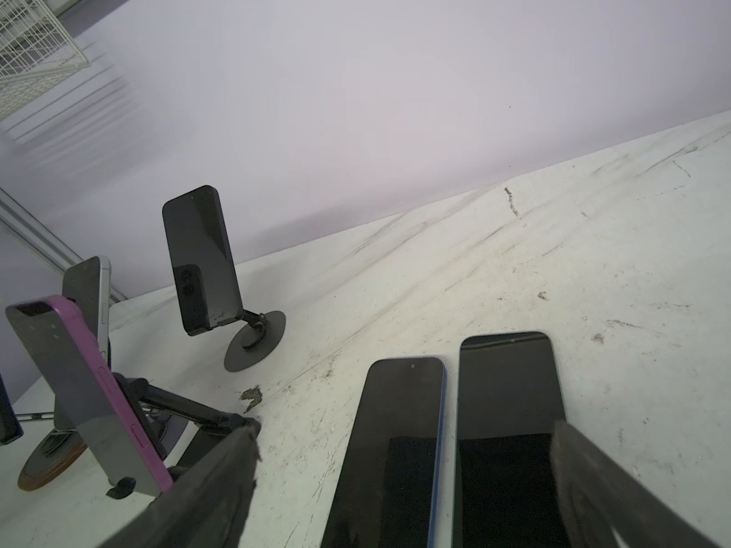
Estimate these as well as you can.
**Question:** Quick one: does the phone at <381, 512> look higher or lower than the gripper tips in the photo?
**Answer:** In the photo, the phone at <381, 512> appears lower than the gripper tips.

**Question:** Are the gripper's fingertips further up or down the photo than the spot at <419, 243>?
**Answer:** In the photo, the gripper's fingertips appear further down.

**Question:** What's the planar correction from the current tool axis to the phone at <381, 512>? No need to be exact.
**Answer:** It's 1 cm to the left and 13 cm down in the gripper's frame.

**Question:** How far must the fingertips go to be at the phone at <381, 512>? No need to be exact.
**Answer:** That's about 14 cm.

